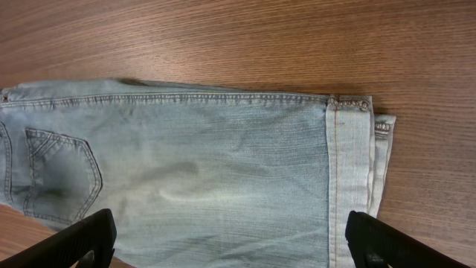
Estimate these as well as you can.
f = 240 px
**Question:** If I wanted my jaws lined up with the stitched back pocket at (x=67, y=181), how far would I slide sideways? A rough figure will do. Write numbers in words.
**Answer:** left by ten inches

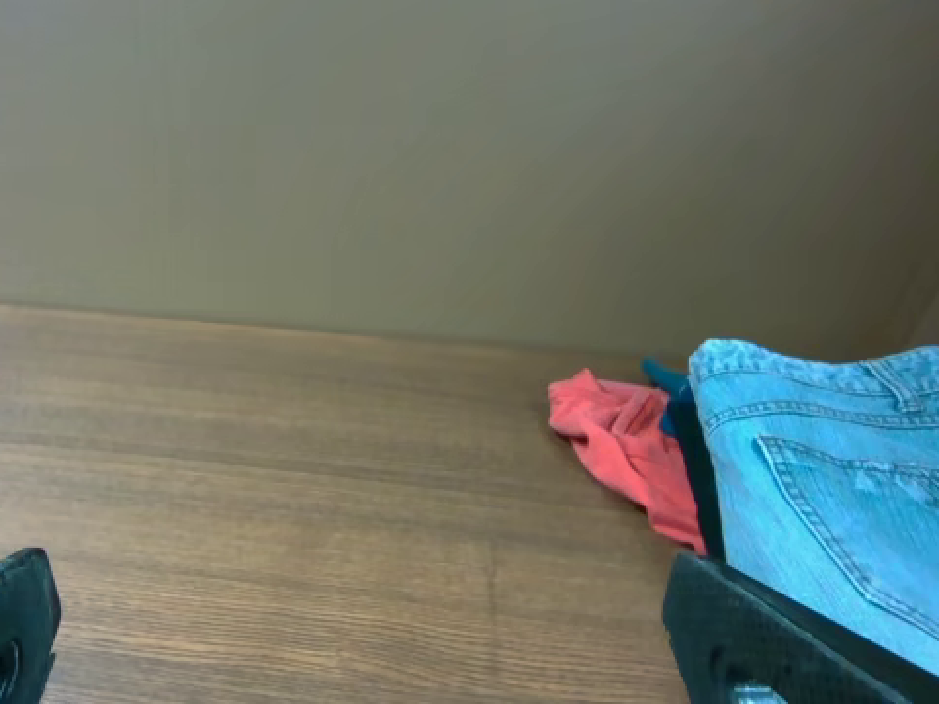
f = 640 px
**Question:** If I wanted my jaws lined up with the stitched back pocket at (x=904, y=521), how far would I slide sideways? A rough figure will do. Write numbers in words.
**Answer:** right by eleven inches

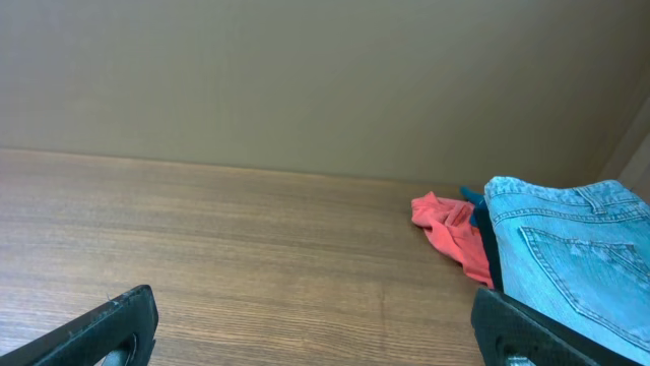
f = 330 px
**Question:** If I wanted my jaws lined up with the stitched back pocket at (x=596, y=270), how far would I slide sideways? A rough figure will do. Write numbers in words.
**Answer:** right by eleven inches

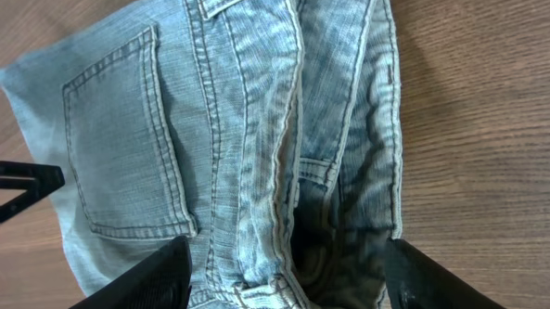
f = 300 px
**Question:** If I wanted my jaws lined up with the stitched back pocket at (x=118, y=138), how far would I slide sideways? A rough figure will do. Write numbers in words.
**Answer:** left by five inches

